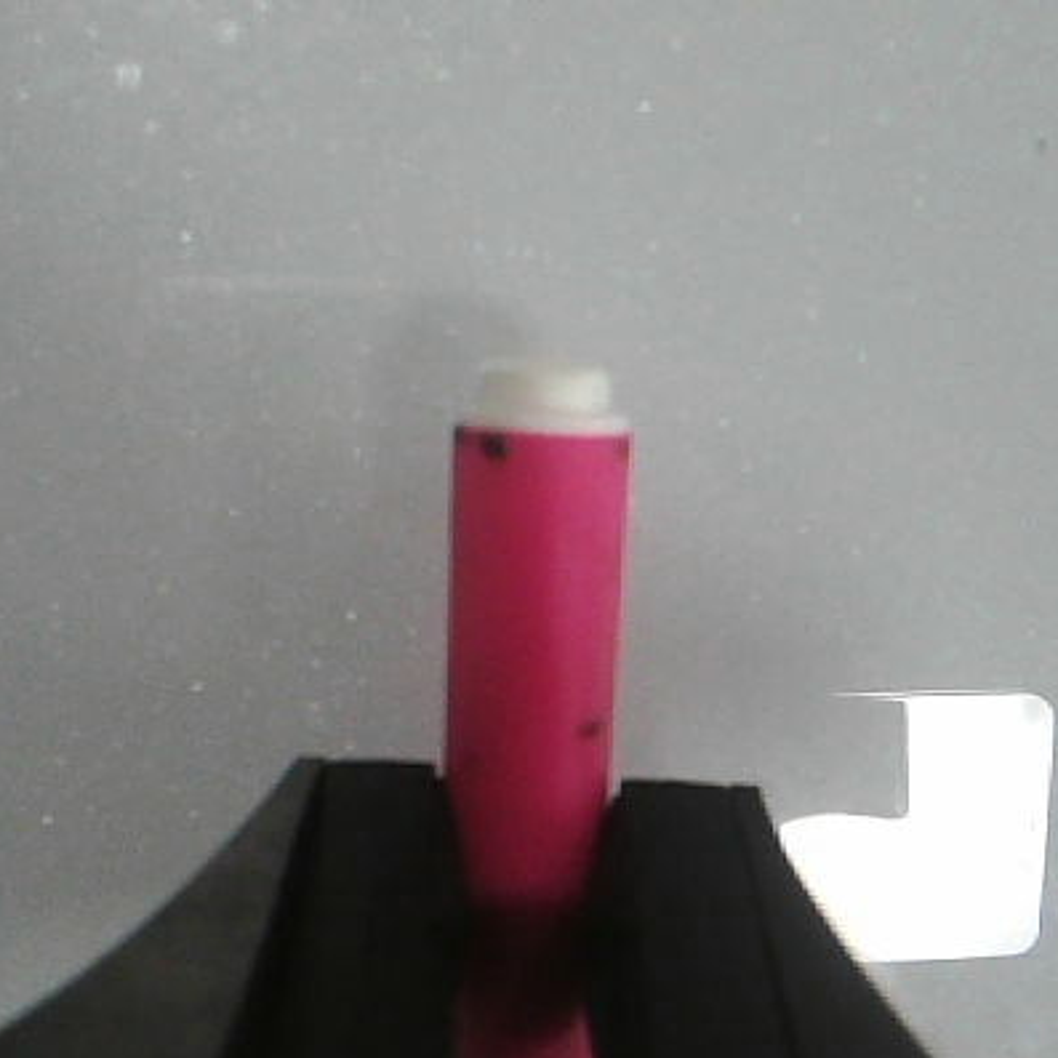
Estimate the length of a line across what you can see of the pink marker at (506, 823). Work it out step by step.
Real size ~ 1.1 cm
Opposite edges: (456, 822), (597, 826)
Size in pixels = sqrt((597 - 456)**2 + (826 - 822)**2) = 141 px
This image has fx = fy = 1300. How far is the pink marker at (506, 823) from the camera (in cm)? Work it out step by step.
Distance = focal length * real size / size in pixels = 1300 * 1.1 / 141 = 10.1 cm
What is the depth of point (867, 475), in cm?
12.5
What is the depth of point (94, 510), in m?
0.119
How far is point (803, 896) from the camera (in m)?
0.095
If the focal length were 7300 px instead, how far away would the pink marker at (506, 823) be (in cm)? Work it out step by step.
Distance = focal length * real size / size in pixels = 7300 * 1.1 / 141 = 57.0 cm
